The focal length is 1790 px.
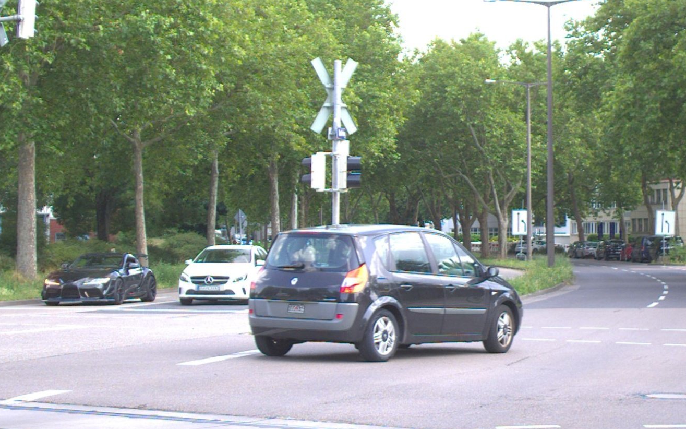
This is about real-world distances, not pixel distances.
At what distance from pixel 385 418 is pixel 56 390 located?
391 centimetres

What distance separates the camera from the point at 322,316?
20.0m

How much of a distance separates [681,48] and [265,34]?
14.4 metres

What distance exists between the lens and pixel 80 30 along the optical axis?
47174 millimetres

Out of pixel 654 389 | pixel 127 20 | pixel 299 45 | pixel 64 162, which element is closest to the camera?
pixel 654 389

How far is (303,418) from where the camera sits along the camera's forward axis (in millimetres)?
14700

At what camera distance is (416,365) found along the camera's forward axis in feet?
66.0

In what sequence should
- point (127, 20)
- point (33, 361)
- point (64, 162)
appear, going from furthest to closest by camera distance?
point (64, 162)
point (127, 20)
point (33, 361)

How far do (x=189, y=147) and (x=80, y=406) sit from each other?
51112 mm

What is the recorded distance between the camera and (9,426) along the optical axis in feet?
46.3

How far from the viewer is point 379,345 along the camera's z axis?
67.0ft

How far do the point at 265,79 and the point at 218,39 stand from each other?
1455cm

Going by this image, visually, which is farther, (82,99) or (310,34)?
(310,34)

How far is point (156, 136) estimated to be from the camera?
64.4 metres

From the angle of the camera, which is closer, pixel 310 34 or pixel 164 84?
pixel 164 84

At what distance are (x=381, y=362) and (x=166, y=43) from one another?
1259 inches

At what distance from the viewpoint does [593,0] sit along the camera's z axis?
71671 millimetres

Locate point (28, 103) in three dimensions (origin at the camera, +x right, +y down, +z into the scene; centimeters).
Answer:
(-859, -301, 4902)

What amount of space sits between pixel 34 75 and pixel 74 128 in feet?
34.8

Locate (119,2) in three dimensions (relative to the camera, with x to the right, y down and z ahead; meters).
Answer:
(-6.24, -5.88, 49.98)

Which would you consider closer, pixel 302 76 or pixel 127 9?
pixel 127 9

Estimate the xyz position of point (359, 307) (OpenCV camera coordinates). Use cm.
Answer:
(18, 104, 2019)

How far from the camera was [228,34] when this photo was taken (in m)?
49.0
